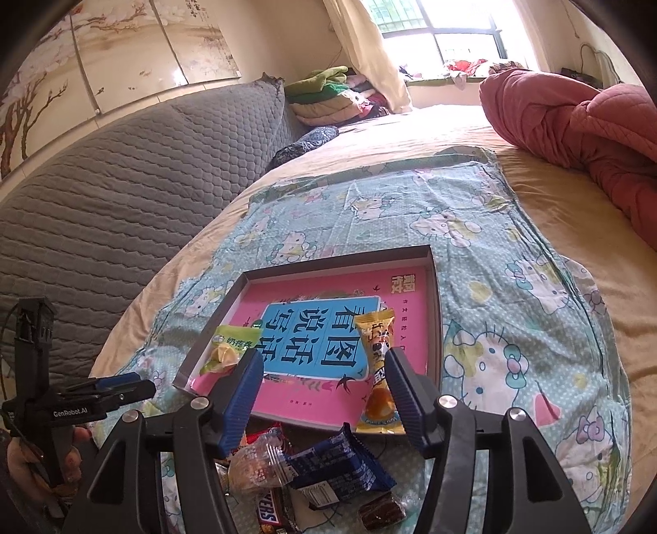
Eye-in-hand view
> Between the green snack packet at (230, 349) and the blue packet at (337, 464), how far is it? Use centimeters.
19.9 centimeters.
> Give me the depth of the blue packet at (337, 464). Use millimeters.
142 millimeters.
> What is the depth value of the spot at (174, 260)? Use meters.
0.635 meters.
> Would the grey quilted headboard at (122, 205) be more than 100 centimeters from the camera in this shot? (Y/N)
N.
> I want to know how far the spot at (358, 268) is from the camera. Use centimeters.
34.4 centimeters.
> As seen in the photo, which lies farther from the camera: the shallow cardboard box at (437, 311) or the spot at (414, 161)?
The spot at (414, 161).
